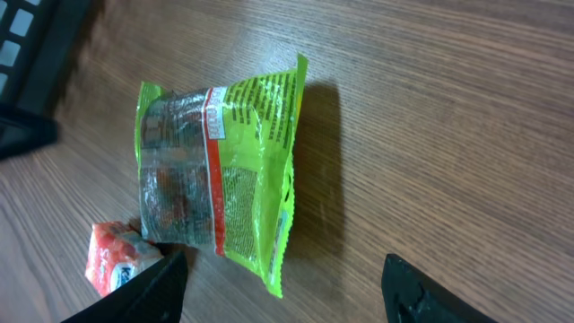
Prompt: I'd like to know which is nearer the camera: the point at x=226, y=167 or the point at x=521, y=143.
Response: the point at x=521, y=143

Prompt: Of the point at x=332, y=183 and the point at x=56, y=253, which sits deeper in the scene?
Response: the point at x=56, y=253

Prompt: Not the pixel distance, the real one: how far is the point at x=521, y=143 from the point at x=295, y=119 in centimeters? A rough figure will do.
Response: about 12 centimetres

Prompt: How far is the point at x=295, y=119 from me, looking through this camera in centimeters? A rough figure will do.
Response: about 19 centimetres

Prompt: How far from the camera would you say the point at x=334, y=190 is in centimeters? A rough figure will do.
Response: about 19 centimetres

